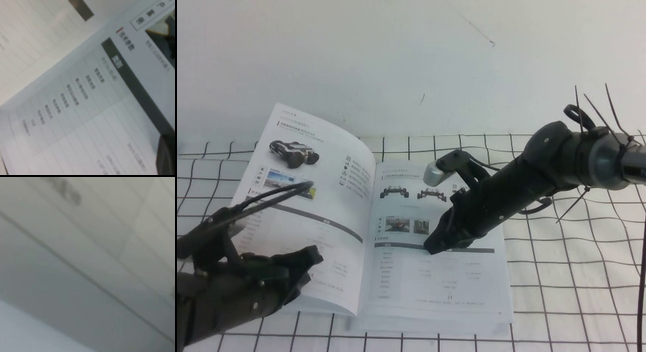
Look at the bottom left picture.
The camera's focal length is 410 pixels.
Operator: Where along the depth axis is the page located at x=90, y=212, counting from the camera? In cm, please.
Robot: It's roughly 9.8 cm from the lens.
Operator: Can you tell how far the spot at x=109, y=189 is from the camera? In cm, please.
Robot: I'd estimate 10.2 cm.
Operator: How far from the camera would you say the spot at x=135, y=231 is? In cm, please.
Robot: It's 10.9 cm away.
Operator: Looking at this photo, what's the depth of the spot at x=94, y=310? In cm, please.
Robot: Approximately 10.2 cm.
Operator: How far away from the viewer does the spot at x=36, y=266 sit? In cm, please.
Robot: Roughly 9.0 cm from the viewpoint.
